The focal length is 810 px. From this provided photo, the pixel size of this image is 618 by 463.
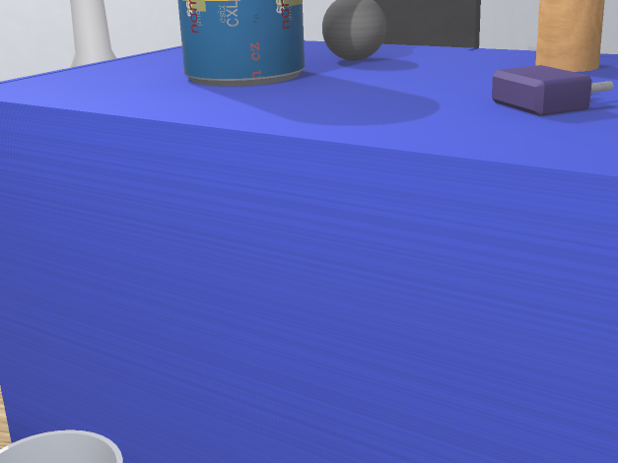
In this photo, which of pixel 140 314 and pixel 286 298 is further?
pixel 140 314

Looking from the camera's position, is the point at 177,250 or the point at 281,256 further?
the point at 177,250

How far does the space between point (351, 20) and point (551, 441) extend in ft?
0.980

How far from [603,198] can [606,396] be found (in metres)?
0.077

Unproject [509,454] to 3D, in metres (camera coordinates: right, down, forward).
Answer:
(0.083, 0.093, 0.336)

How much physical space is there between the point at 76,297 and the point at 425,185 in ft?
0.798

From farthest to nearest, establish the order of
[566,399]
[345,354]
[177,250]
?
[177,250], [345,354], [566,399]

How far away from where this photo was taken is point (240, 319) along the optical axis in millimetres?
400

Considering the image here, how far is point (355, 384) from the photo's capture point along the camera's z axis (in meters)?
0.371

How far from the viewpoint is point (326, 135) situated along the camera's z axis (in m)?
0.347

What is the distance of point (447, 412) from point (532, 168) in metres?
0.116

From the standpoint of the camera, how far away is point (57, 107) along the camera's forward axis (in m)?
0.428

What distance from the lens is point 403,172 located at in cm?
32.2

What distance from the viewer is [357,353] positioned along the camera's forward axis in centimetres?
36.4

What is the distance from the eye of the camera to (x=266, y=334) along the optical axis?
0.393m

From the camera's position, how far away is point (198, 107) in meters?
0.413

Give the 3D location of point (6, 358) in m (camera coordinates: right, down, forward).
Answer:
(-0.201, 0.084, 0.535)
